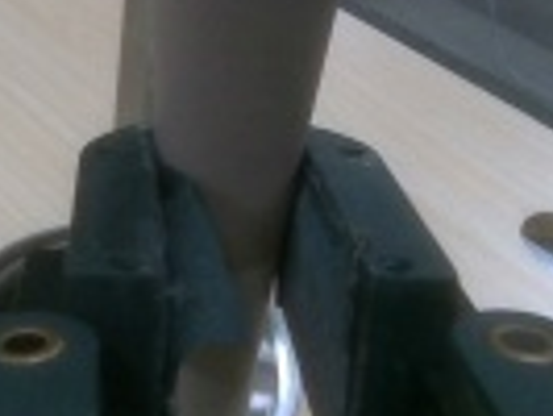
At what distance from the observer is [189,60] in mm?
82

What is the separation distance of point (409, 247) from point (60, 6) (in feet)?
1.723

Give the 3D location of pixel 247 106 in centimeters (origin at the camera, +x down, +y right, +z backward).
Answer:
(-1.0, -0.3, -8.5)

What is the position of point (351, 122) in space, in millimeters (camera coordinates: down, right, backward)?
(-49, 41, -527)

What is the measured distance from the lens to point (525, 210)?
497 mm

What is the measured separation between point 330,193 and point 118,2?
1.708 ft

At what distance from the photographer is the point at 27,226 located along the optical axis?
0.414 metres

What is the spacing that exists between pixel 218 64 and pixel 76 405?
0.034 metres

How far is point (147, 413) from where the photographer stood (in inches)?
3.03

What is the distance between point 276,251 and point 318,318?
0.056 ft

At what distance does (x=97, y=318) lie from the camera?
0.241ft

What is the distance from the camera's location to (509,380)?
0.070 metres

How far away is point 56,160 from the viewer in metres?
0.452

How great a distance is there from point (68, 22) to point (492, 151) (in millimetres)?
264

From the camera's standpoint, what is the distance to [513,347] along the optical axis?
3.00 inches

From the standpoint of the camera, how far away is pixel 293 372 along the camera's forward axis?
1.240ft

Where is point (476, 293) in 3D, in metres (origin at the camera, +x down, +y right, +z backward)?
(0.038, 0.090, -0.441)
